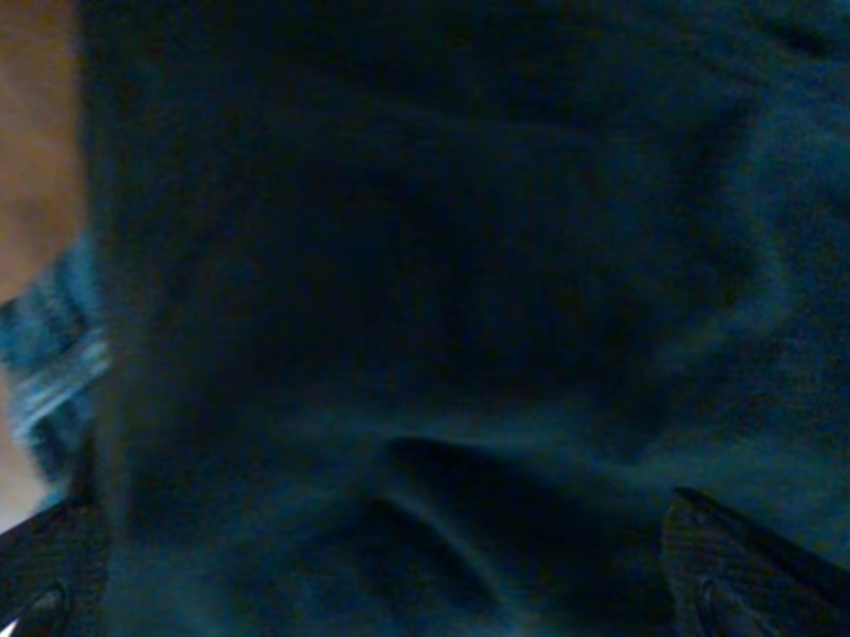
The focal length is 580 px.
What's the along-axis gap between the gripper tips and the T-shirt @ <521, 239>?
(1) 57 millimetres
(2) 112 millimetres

(2)

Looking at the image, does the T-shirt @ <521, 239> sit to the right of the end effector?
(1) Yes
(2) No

(1)

